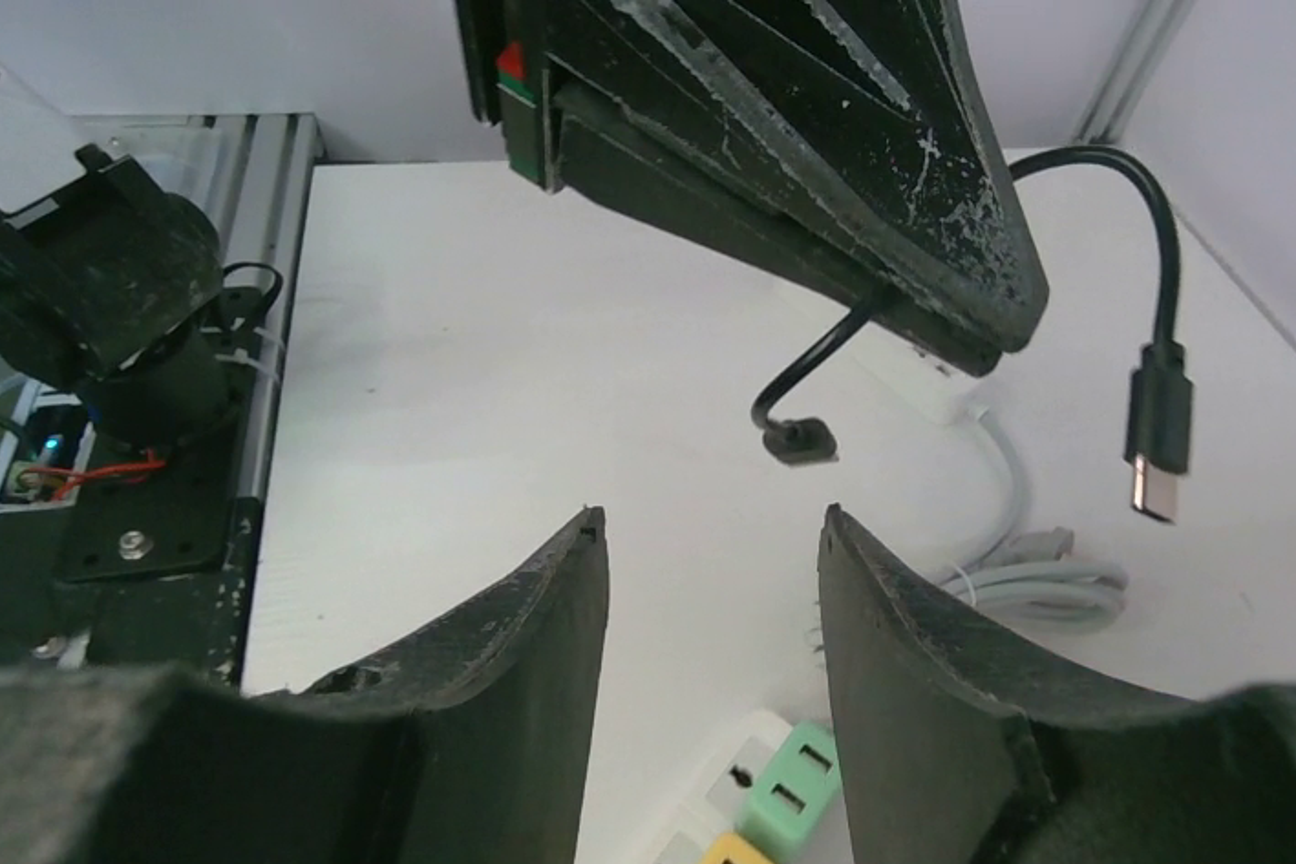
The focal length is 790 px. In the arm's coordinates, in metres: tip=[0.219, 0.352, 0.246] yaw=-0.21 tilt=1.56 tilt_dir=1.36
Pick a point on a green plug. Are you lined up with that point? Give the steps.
Green plug: at (794, 790)
Spot straight below the gripper: (668, 815)
Error right in the picture ≈ 0.043 m
Error up in the picture ≈ -0.004 m
Picture right, in the arm's axes = (cos(yaw), sin(yaw)) = (cos(-0.21), sin(-0.21)) = (0.978, -0.208)
Picture up, in the arm's axes = (-sin(yaw), cos(yaw)) = (0.208, 0.978)
Move = error right * picture right + error up * picture up = 0.043 * (0.978, -0.208) + (-0.004) * (0.208, 0.978) = (0.041, -0.013) m
New position = tip + move = (0.219, 0.352) + (0.041, -0.013) = (0.260, 0.339) m
Distance to move = sqrt(0.041^2 + (-0.013)^2) = 0.043 m
Lined up (within 0.02 m)? 0.043 >= 0.02, so no
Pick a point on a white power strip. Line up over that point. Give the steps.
White power strip: at (913, 373)
Spot straight below the gripper: (668, 815)
Error right in the picture ≈ 0.142 m
Error up in the picture ≈ 0.260 m
Picture right, in the arm's axes = (cos(yaw), sin(yaw)) = (cos(-0.21), sin(-0.21)) = (0.978, -0.208)
Picture up, in the arm's axes = (-sin(yaw), cos(yaw)) = (0.208, 0.978)
Move = error right * picture right + error up * picture up = 0.142 * (0.978, -0.208) + 0.260 * (0.208, 0.978) = (0.193, 0.225) m
New position = tip + move = (0.219, 0.352) + (0.193, 0.225) = (0.412, 0.577) m
Distance to move = sqrt(0.193^2 + 0.225^2) = 0.296 m
Lined up before moving (within 0.02 m)? 0.296 >= 0.02, so no
